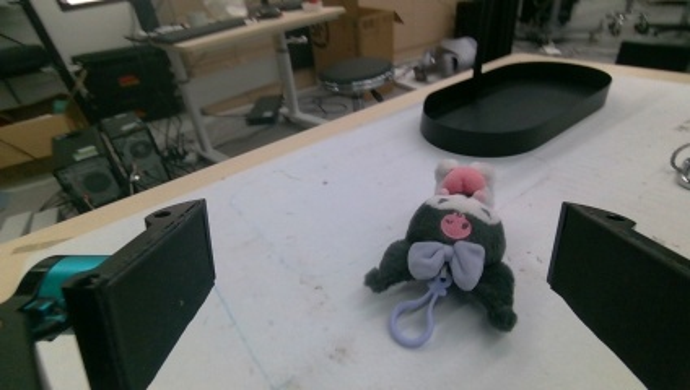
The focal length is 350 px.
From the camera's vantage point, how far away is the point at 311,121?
2.01 meters

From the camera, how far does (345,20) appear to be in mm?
2175

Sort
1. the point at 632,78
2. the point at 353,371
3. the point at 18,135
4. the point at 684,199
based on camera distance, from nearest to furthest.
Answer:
1. the point at 353,371
2. the point at 684,199
3. the point at 632,78
4. the point at 18,135

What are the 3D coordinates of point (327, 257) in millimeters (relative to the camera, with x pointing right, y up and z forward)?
(-14, -51, 287)

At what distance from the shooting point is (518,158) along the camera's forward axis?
0.38m

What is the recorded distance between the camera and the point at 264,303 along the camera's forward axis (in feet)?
0.83

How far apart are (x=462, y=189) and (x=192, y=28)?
1.51 m

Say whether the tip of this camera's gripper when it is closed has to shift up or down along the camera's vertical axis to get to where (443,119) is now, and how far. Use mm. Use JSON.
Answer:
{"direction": "up", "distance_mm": 112}

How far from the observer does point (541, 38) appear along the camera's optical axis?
3072 millimetres

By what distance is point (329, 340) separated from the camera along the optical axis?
8.83 inches

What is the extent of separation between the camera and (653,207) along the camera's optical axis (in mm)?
298

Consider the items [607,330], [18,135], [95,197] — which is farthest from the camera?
[18,135]

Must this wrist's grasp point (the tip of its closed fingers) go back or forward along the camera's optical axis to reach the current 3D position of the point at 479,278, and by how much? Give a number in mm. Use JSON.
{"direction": "forward", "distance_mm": 97}

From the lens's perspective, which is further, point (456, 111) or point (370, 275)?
point (456, 111)

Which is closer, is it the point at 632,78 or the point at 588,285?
the point at 588,285

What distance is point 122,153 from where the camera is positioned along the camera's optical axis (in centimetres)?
144.4

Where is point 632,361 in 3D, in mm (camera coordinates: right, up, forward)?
(58, -34, 71)

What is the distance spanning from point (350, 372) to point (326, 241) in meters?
0.12

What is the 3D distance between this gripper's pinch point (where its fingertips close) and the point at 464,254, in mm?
123

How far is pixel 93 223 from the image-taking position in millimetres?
393

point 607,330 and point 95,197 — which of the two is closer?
point 607,330

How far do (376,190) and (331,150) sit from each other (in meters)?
0.11

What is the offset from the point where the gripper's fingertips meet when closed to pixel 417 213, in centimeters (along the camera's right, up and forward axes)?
(4.1, -0.6, 13.3)

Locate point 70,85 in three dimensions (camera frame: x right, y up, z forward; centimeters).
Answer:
(-167.7, 67.2, 213.9)

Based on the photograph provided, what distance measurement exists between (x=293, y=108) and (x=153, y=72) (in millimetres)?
1021

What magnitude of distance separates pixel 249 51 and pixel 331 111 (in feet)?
1.95
